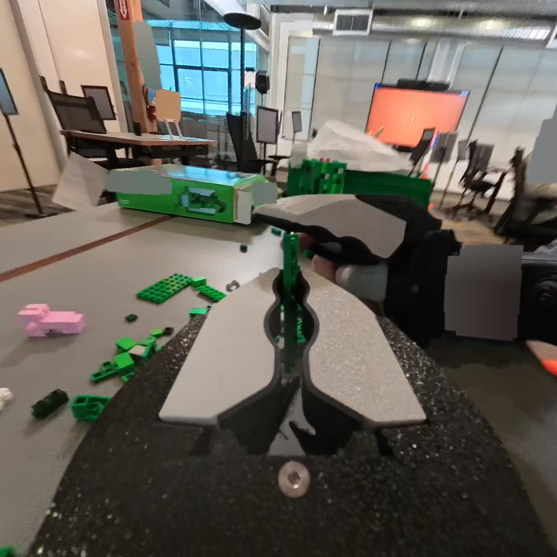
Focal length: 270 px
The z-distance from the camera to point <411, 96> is 16 ft.
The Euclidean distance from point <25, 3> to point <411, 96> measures 17 ft.
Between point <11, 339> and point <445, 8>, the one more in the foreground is point <11, 339>.
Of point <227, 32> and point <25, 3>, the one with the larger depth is point <227, 32>.
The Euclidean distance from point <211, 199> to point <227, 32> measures 21 ft.
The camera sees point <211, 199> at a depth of 2 ft.
